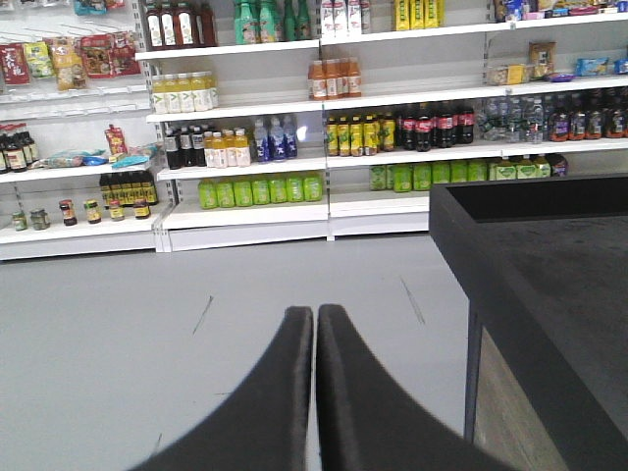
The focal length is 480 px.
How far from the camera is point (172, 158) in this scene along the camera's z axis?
100.41 inches

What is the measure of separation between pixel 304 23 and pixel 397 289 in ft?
4.681

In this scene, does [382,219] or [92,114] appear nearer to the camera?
[382,219]

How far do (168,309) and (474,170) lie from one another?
5.607 ft

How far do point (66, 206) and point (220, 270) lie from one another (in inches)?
37.17

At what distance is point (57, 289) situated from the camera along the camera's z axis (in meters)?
2.244

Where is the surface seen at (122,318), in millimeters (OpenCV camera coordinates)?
(-760, 396, 1969)

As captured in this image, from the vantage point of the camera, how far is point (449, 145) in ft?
8.298

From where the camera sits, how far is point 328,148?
258.2 cm

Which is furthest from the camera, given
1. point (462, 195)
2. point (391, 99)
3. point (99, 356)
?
point (391, 99)

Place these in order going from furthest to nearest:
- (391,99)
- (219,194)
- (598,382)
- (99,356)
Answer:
(219,194), (391,99), (99,356), (598,382)

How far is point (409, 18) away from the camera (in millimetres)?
2287

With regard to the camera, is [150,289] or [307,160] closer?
[150,289]

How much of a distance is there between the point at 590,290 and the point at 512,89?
1912 millimetres

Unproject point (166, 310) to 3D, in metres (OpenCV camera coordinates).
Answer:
(-0.591, 0.371, 1.995)

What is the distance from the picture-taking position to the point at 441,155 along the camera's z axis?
244.8 cm

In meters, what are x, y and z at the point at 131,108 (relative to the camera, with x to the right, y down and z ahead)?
(-0.978, -0.611, 2.672)

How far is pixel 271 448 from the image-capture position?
6.2 cm

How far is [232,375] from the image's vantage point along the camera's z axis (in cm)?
157.6

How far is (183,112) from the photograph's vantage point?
2395mm

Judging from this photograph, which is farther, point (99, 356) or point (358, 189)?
point (358, 189)

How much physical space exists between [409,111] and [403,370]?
1.471m

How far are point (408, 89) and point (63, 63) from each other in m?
1.824
